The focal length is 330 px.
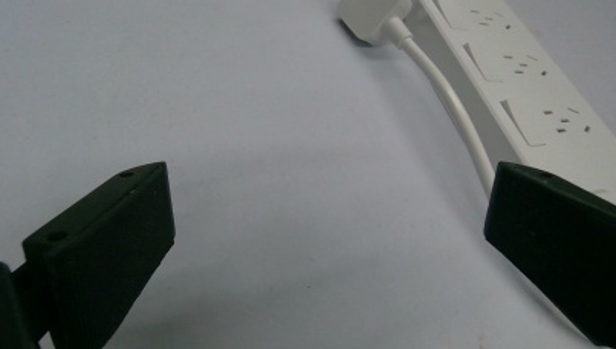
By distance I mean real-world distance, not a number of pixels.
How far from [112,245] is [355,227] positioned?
99 millimetres

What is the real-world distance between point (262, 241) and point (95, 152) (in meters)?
0.074

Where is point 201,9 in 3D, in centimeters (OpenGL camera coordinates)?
(-6.0, 9.2, -18.5)

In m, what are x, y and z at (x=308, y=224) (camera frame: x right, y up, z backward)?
(0.000, -0.021, -0.138)

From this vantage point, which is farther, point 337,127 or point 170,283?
point 337,127

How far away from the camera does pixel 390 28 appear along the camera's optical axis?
19.3 centimetres

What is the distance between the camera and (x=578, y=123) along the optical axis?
0.629 feet

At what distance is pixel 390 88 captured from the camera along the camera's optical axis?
19.8cm

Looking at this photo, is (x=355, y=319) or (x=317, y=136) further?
(x=317, y=136)

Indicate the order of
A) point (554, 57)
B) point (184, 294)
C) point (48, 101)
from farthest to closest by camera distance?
point (554, 57) → point (48, 101) → point (184, 294)

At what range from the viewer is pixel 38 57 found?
0.142 meters

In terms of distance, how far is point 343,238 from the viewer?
0.459 ft

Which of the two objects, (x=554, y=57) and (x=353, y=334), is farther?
(x=554, y=57)

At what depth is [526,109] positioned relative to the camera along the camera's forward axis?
0.600ft

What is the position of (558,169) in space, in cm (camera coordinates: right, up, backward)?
(12.5, 0.3, -16.4)

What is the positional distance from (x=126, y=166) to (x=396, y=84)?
15.3 centimetres

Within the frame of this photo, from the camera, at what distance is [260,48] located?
0.602 ft

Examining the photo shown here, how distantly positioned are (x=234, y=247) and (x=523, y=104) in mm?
173

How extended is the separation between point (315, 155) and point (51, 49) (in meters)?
0.127

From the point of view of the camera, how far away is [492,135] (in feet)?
0.574

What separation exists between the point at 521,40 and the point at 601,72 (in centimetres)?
13.0

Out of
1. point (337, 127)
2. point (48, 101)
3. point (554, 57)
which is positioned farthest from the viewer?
point (554, 57)

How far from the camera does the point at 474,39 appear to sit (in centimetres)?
20.7
